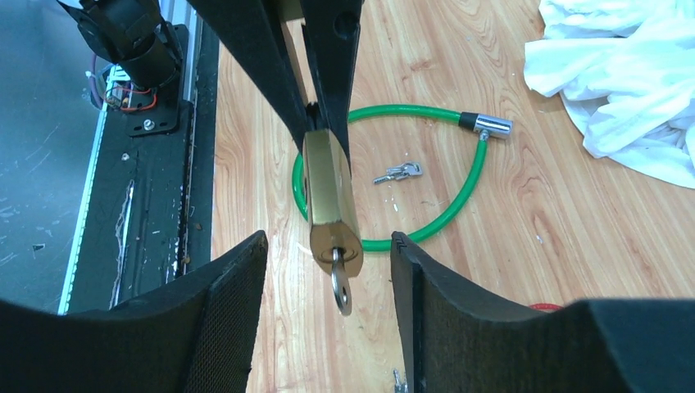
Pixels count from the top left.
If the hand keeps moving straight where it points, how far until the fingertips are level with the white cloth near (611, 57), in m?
0.266m
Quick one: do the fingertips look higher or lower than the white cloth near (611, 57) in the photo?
lower
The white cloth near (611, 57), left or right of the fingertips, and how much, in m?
0.286m to the right
